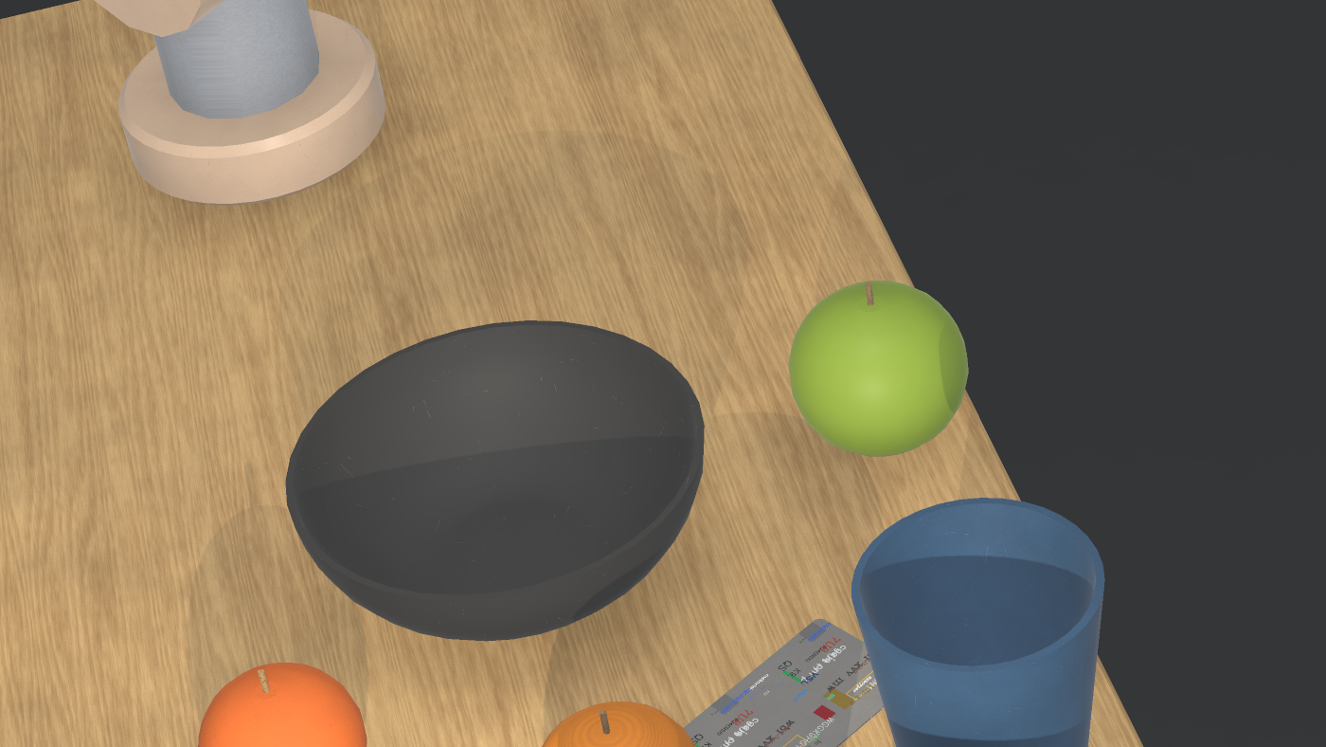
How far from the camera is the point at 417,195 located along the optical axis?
5.071 feet

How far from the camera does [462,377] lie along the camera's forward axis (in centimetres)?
136.8

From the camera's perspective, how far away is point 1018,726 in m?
1.114

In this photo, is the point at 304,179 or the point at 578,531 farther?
the point at 304,179

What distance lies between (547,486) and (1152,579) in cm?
128.7

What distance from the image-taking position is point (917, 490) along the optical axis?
1334 millimetres

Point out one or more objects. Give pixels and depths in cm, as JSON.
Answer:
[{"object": "card", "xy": [797, 696], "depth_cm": 125.0}]

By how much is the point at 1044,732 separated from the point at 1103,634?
4.656 feet

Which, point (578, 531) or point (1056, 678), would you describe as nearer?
point (1056, 678)

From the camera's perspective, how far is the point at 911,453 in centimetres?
135.2

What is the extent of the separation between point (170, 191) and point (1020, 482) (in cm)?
124.4

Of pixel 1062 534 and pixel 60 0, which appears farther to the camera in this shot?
pixel 60 0

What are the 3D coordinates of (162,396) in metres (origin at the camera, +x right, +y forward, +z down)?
(-0.226, 1.451, 0.010)

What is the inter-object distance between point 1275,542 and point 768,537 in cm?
133.2

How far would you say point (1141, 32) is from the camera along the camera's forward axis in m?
3.158

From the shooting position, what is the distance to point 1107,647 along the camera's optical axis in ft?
8.239

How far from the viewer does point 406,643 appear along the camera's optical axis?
130.4 centimetres

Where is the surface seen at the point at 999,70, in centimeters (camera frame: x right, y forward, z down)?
(32.9, 314.1, -29.5)
